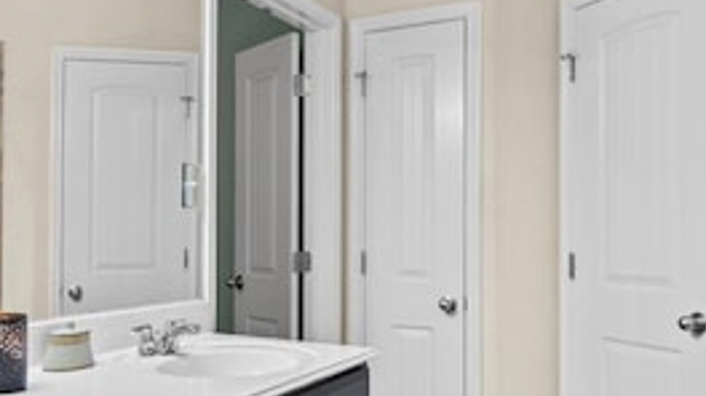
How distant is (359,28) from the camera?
340 centimetres

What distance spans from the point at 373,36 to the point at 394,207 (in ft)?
2.35

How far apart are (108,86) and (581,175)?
1.87m

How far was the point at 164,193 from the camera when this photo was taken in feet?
7.13

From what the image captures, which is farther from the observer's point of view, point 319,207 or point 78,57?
point 319,207

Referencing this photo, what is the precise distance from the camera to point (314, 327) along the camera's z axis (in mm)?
3272

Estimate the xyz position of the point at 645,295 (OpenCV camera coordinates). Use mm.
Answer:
(945, 335, 2892)

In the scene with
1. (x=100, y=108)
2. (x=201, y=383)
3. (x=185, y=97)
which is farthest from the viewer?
(x=185, y=97)

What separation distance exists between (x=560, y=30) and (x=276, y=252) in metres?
1.37

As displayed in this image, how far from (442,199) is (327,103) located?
0.61 metres

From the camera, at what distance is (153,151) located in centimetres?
213

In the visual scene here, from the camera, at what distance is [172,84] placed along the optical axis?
2.23 m

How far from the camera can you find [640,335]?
2903mm

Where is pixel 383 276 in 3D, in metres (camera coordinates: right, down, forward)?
(0.10, 0.33, 3.31)

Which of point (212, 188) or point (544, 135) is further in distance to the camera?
point (544, 135)

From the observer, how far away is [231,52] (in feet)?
9.45

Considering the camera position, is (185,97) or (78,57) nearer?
(78,57)

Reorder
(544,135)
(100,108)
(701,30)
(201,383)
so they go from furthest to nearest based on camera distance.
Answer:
(544,135) > (701,30) > (100,108) > (201,383)

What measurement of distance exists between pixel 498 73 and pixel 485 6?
26 centimetres

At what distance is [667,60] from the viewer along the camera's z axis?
9.37 feet

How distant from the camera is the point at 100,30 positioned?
6.44 ft

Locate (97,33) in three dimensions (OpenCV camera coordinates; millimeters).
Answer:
(-655, -421, 1949)

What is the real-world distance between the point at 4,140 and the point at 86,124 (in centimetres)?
30
